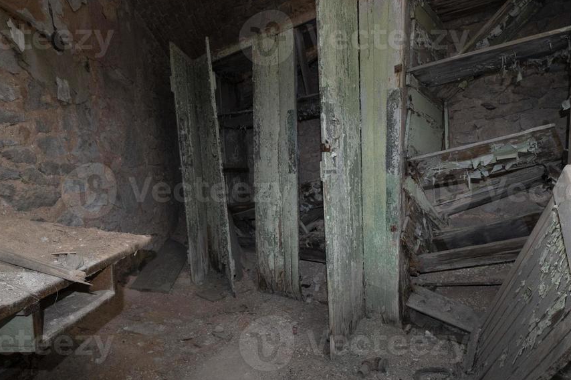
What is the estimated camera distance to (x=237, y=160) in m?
4.07

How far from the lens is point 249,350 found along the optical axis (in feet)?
7.82

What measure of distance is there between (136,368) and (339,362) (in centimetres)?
143

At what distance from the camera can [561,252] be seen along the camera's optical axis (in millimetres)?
1113

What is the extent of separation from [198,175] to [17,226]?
2068 mm

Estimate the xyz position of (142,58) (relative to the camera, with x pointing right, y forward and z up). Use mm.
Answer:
(-1648, 4031, 1533)

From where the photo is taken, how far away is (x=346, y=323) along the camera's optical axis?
7.47ft

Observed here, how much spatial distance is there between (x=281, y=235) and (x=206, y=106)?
171cm

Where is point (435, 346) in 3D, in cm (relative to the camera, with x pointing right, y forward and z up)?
(115, 216, -120)

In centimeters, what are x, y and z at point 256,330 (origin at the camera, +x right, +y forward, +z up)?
(-22, 265, -125)

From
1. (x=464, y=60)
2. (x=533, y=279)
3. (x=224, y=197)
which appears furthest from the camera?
(x=224, y=197)

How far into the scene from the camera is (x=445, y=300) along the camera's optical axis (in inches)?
90.2

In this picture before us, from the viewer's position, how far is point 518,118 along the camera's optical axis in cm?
250

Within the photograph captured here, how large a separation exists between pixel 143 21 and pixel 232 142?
1770mm

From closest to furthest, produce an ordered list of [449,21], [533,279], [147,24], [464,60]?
[533,279] < [464,60] < [449,21] < [147,24]

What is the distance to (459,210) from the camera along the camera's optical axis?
2.23 m

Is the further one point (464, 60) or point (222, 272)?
point (222, 272)

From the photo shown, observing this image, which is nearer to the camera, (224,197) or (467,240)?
(467,240)

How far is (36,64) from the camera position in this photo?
254cm

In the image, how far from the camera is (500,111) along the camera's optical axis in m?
2.58

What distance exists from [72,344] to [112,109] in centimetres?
221

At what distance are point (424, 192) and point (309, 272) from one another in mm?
1589

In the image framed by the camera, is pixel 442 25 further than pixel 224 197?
No
